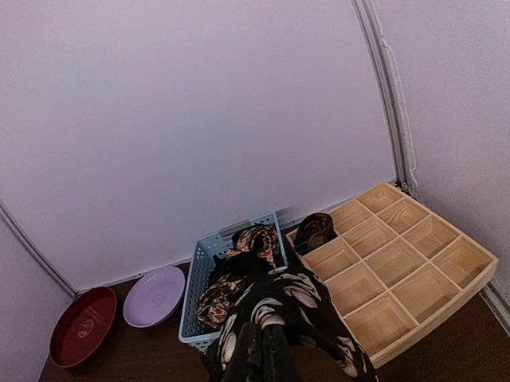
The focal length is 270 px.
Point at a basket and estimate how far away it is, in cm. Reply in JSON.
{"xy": [192, 336], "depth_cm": 42.8}
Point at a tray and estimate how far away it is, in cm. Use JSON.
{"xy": [399, 270], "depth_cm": 40.5}
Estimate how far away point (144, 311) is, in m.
0.60
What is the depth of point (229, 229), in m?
0.63
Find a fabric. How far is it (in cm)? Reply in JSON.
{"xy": [315, 230], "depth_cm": 52.5}
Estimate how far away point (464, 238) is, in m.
0.37
